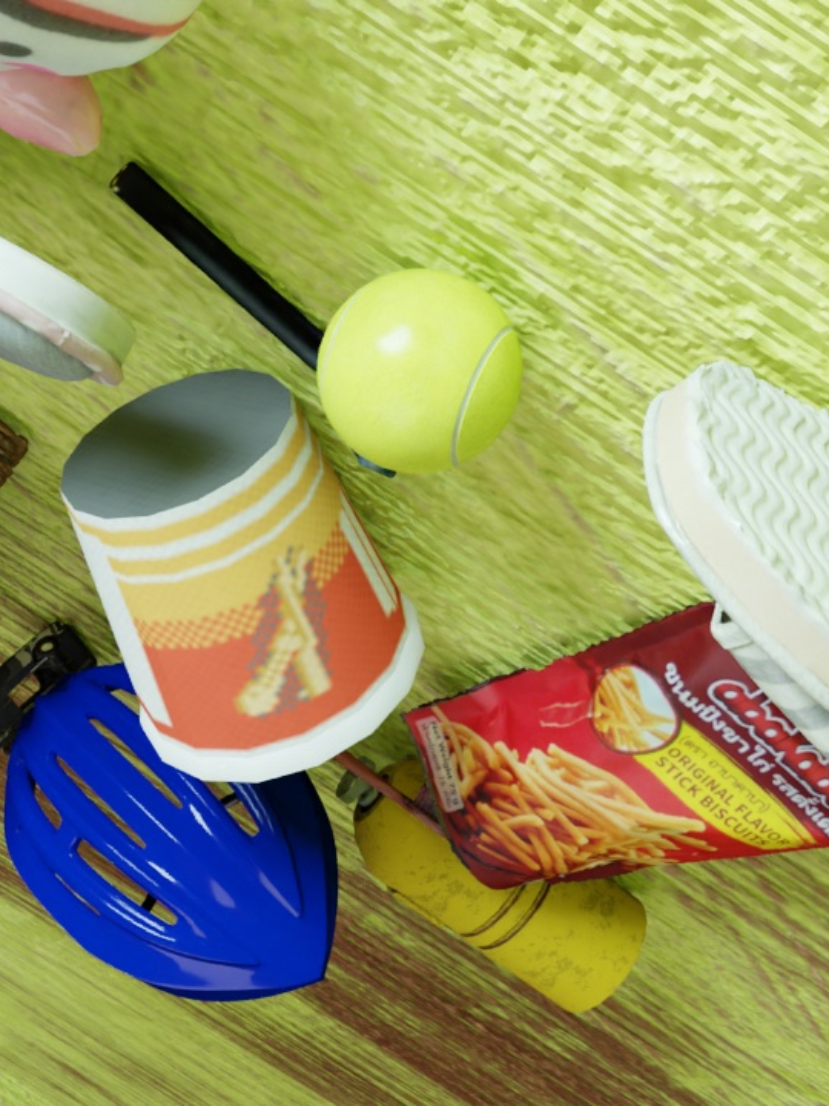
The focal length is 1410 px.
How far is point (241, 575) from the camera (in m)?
0.501
